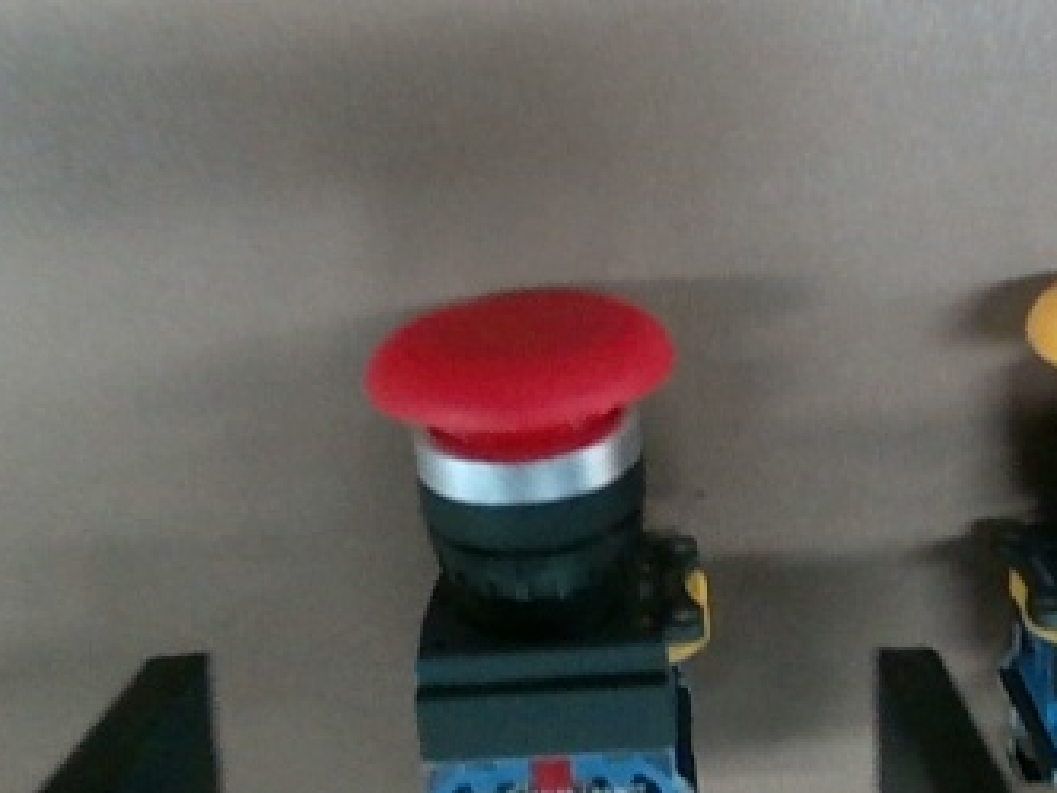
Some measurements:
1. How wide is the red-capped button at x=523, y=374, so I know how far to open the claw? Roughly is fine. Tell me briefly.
Measured across, the red-capped button at x=523, y=374 comes to 4 centimeters.
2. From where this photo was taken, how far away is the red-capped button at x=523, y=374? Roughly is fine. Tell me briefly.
Seen from the camera, the red-capped button at x=523, y=374 lies at a depth of 15 centimeters.
